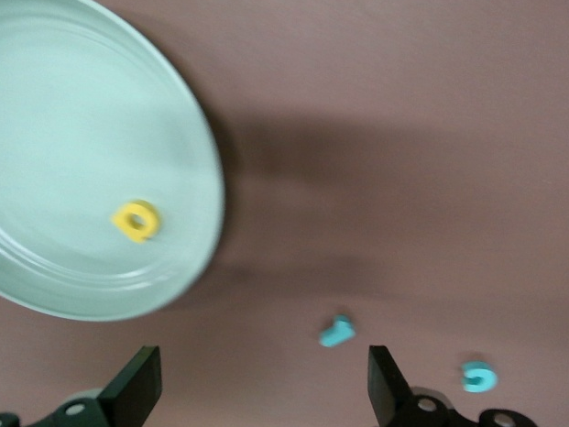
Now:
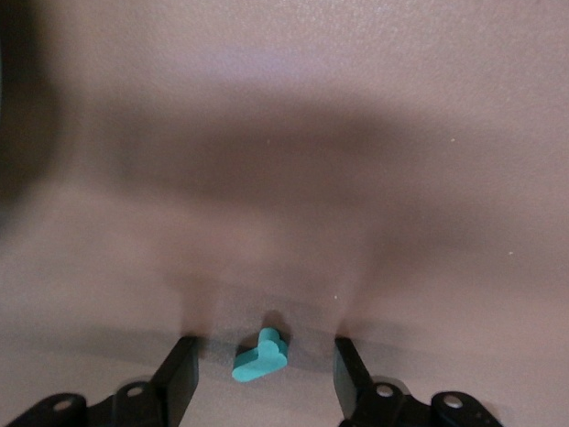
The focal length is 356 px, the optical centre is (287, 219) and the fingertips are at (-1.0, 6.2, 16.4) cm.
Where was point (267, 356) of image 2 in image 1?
[341, 331]
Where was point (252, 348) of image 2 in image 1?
[330, 326]
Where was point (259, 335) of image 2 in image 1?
[334, 319]
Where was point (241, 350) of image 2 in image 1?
[323, 328]
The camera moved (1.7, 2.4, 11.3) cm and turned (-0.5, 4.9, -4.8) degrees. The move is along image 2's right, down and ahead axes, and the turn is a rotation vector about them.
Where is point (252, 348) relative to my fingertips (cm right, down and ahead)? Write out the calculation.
Same point in image 1: (330, 326)
Lens distortion: small
Corrected for the turn = (330, 326) rotated by (0.5, -4.9, 4.8) degrees = (290, 324)
Parallax in x = 290 - 252 = 38 px
Pixels from centre = 290 - 287 = 3 px
Depth = (focal length · move right - pixels from centre · move ahead) / parallax = (356 · 1.7 - 3 · 11.3) / 38 = (605.2 - 33.9) / 38 = 571.3 / 38 = 15.0 cm
Right of the camera = (x - centre x) · depth / focal length = (252 - 287) · 15.0 / 356 = -1.5 cm
Down from the camera = (y - centre y) · depth / focal length = (348 - 219) · 15.0 / 356 = 5.4 cm
Offset = (right, down, depth) - fingertips = (-1.5, 5.4, 15.0) - (-1.0, 6.2, 16.4) = (-0.5, -0.8, -1.4) cm
Between the fingers? yes
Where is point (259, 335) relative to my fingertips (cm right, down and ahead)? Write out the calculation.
Same point in image 1: (334, 319)
Lens distortion: small
Corrected for the turn = (334, 319) rotated by (0.5, -4.9, 4.8) degrees = (295, 317)
Parallax in x = 295 - 259 = 36 px
Pixels from centre = 295 - 287 = 8 px
Depth = (focal length · move right - pixels from centre · move ahead) / parallax = (356 · 1.7 - 8 · 11.3) / 36 = (605.2 - 90.4) / 36 = 514.8 / 36 = 14.3 cm
Right of the camera = (x - centre x) · depth / focal length = (259 - 287) · 14.3 / 356 = -1.1 cm
Down from the camera = (y - centre y) · depth / focal length = (335 - 219) · 14.3 / 356 = 4.7 cm
Offset = (right, down, depth) - fingertips = (-1.1, 4.7, 14.3) - (-1.0, 6.2, 16.4) = (-0.1, -1.5, -2.1) cm
Between the fingers? maybe
